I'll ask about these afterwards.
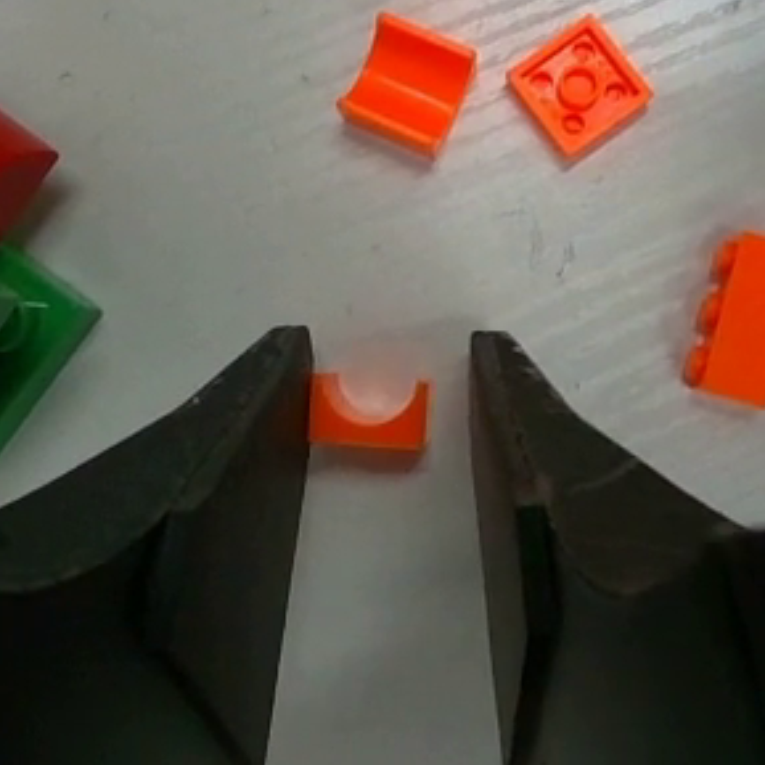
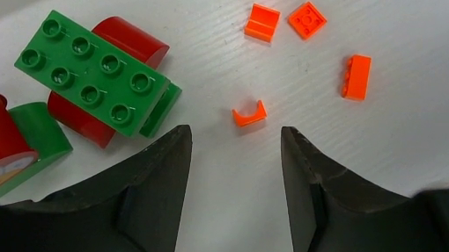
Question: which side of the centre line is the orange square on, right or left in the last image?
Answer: right

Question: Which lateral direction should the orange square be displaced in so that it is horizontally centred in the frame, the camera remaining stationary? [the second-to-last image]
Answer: left

